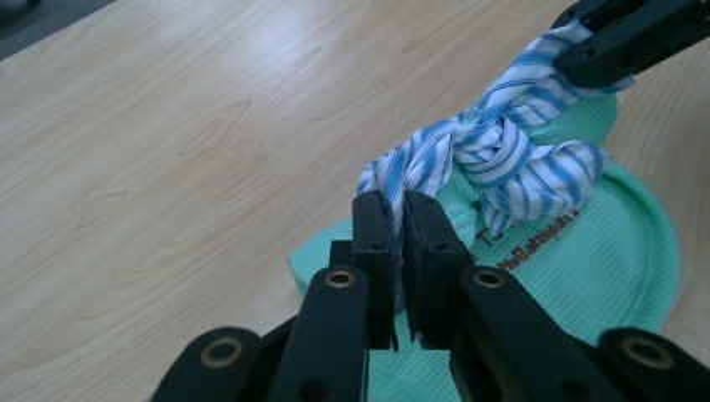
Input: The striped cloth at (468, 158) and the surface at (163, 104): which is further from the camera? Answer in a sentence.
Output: When the striped cloth at (468, 158) and the surface at (163, 104) are compared by camera distance, the farther is the surface at (163, 104).
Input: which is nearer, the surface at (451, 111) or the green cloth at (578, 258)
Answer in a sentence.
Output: From the camera's viewpoint, the closer of the surface at (451, 111) and the green cloth at (578, 258) is the green cloth at (578, 258).
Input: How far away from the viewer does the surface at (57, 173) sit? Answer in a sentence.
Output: In this image, the depth of the surface at (57, 173) is roughly 0.227m.
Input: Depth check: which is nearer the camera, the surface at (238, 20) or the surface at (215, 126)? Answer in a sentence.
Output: Looking at the surface at (238, 20) and the surface at (215, 126), the camera sits closer to the surface at (215, 126).
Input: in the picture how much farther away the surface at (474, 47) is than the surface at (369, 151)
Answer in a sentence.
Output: From the viewpoint, the surface at (474, 47) is farther than the surface at (369, 151) by approximately 0.044m.
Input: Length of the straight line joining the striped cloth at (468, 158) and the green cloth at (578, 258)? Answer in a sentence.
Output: As the crow flies, the striped cloth at (468, 158) to the green cloth at (578, 258) is 0.117m.
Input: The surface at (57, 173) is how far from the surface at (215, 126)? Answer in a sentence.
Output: The surface at (215, 126) and the surface at (57, 173) are 0.101m apart.
